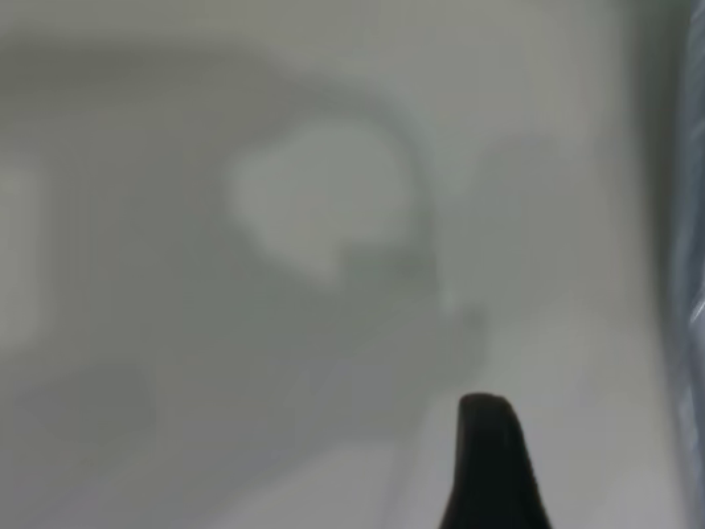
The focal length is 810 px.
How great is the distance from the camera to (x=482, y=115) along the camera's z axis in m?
0.243

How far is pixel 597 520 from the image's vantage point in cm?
26.8

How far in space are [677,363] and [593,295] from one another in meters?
0.037

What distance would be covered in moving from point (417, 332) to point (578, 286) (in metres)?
0.056

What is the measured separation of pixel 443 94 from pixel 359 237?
4.9cm

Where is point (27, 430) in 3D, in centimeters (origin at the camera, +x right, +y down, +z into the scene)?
(-8.6, 4.4, 21.6)

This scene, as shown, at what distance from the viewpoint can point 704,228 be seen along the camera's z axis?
255 millimetres

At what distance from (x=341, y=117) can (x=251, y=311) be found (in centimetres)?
6.1

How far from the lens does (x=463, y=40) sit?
0.239 metres

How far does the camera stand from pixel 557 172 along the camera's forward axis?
0.823ft

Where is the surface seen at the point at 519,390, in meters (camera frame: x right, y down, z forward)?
(0.052, 0.040, 0.255)

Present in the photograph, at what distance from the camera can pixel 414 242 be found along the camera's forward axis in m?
0.241

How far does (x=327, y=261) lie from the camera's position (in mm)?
234

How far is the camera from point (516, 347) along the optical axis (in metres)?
0.253

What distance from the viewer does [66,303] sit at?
216 mm

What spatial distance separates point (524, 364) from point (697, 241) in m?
0.067

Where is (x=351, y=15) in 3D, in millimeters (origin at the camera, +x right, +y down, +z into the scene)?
(0, -70, 230)

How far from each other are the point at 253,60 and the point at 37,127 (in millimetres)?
59
